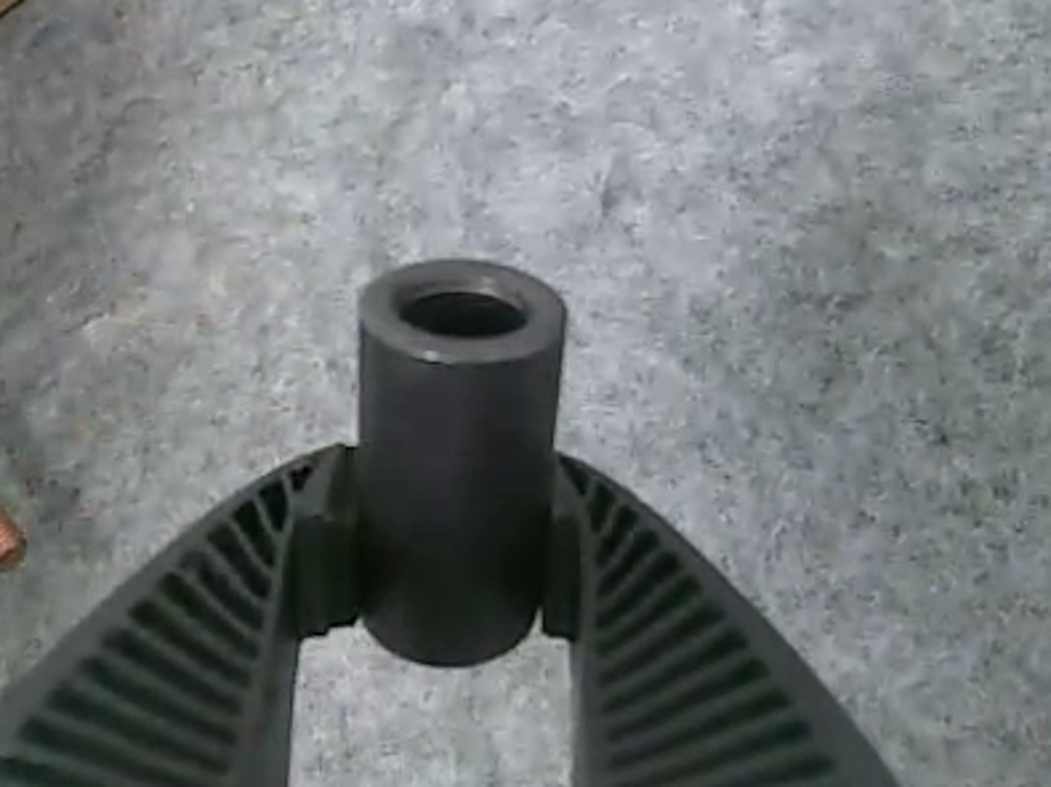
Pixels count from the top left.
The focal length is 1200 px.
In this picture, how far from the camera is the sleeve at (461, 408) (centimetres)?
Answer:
I'd estimate 11.1 cm.
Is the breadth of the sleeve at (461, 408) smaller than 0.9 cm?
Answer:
No
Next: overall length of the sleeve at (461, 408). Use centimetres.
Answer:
It measures roughly 4.2 cm.
